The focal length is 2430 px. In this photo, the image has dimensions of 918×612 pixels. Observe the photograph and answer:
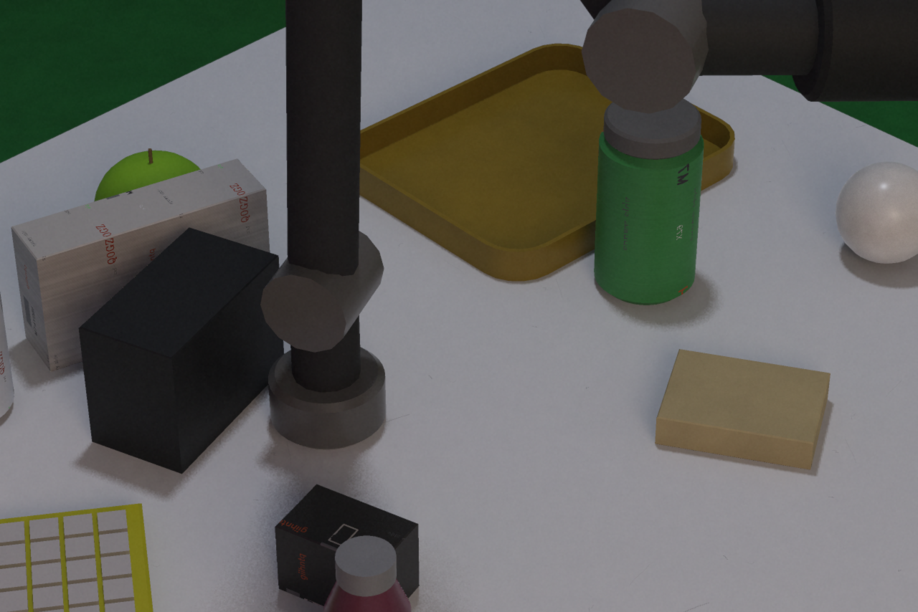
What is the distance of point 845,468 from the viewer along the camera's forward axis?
1431 mm

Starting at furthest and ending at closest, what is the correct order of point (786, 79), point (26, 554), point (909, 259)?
point (786, 79), point (909, 259), point (26, 554)

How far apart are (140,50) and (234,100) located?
1400mm

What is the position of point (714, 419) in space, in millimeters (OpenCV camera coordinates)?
(151, 67, 1435)

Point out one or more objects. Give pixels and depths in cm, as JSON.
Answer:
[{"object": "box", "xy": [743, 408], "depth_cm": 144.3}, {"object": "ball", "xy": [880, 212], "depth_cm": 155.6}]

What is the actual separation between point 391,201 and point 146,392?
0.298m

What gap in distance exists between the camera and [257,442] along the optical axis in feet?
4.762

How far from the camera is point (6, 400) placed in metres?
1.463

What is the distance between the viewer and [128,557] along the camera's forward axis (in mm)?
1344

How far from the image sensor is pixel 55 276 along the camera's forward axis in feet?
4.822

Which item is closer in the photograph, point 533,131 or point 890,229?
point 890,229

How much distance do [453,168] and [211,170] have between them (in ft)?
0.711

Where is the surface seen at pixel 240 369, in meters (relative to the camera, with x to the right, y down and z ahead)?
(-0.131, 0.038, 1.456)

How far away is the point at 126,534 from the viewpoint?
4.459ft

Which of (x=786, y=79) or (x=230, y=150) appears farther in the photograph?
(x=786, y=79)

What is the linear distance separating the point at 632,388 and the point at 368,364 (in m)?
0.166

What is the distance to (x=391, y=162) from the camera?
66.71 inches

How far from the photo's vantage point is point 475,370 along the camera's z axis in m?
1.508
